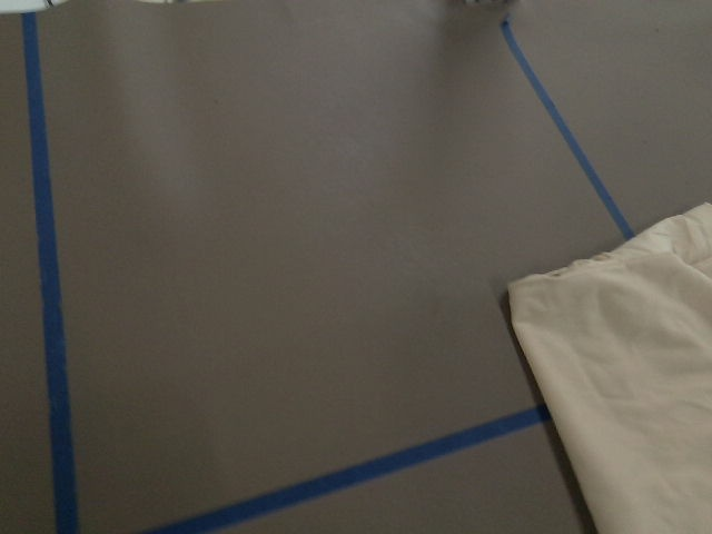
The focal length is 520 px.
the surface at (576, 65) depth beyond the surface at (279, 507): 21.7 cm
foreground pick, the surface at (83, 504) vs the surface at (39, 45): the surface at (83, 504)
estimated 3D distance, the surface at (39, 45) to the surface at (79, 408): 27.6 cm
the surface at (181, 109) to the surface at (576, 65) dist: 35.7 cm
the surface at (79, 408) vs the surface at (181, 109) nearer: the surface at (79, 408)
the surface at (15, 465) observed depth: 25.3 cm
the surface at (279, 507) / the surface at (83, 504) distance: 9.5 cm
